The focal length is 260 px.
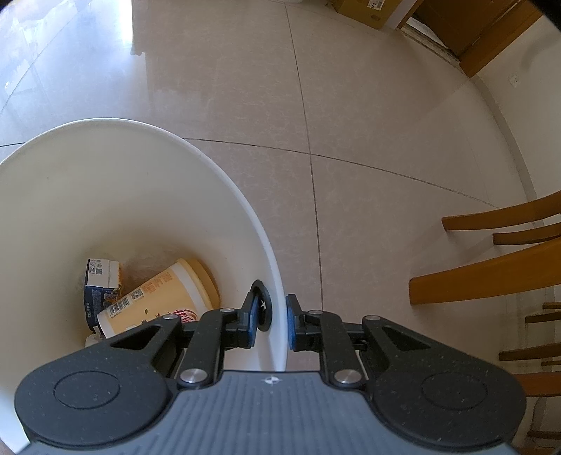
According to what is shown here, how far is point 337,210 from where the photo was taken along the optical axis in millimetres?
496

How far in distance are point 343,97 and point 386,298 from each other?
0.504 metres

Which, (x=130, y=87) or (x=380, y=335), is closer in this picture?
(x=380, y=335)

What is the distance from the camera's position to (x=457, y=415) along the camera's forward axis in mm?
37

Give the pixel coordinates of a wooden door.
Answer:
[466, 31]

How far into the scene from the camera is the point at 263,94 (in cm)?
50.8

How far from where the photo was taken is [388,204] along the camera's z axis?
546 millimetres

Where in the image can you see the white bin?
(154, 195)

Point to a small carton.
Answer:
[100, 285]

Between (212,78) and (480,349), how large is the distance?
1063 millimetres

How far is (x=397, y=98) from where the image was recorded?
682mm

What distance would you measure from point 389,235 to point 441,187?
0.311 metres

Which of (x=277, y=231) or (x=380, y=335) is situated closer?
(x=380, y=335)

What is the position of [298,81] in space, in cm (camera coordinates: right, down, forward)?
(6.7, -40.2, 55.4)

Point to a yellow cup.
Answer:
[157,298]

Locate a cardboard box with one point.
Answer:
(368, 11)

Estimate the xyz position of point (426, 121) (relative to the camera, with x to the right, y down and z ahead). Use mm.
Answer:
(531, -421, 710)

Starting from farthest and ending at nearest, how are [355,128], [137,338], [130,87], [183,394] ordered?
[355,128] → [130,87] → [137,338] → [183,394]

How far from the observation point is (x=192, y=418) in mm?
45

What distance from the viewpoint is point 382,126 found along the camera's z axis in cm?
61.1

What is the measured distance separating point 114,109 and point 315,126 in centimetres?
42.6

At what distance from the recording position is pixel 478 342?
0.580 metres
